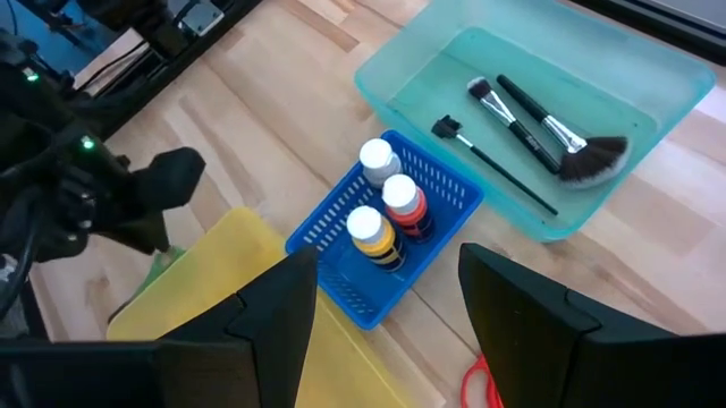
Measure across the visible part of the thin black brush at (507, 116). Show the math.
True span ≈ 13.1 cm
Endpoints: (471, 80), (558, 167)
Span in pixels = √((558 - 471)² + (167 - 80)²) = 123 px
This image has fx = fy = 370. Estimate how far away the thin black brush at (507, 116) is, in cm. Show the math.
Depth = focal length · true span / span in pixels = 370 · 13.1 / 123 = 39.4 cm
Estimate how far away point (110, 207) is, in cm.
32.2
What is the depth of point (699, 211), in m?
0.310
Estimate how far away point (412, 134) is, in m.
0.354
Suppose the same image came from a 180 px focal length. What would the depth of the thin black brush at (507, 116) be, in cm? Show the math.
Depth = focal length · true span / span in pixels = 180 · 13.1 / 123 = 19.2 cm
